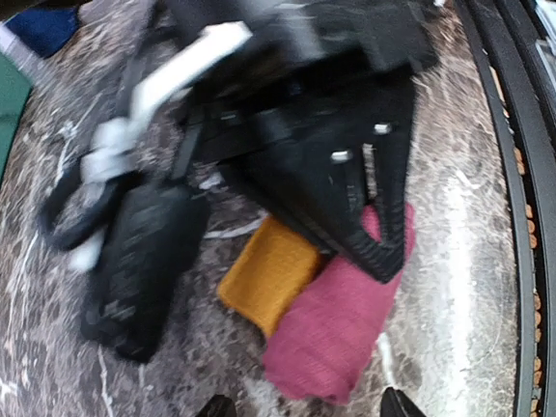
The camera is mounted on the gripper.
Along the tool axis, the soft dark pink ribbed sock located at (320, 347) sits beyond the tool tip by 3.0 centimetres.
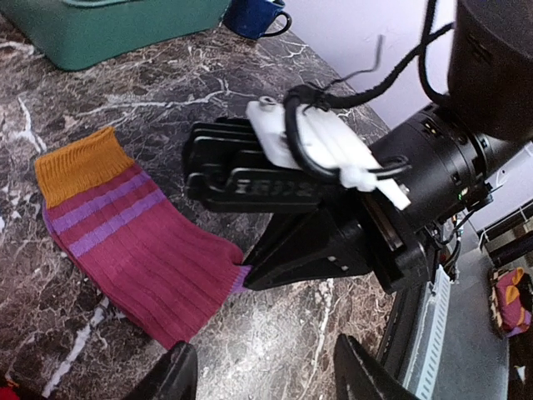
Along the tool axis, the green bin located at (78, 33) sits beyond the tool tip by 16.9 centimetres.
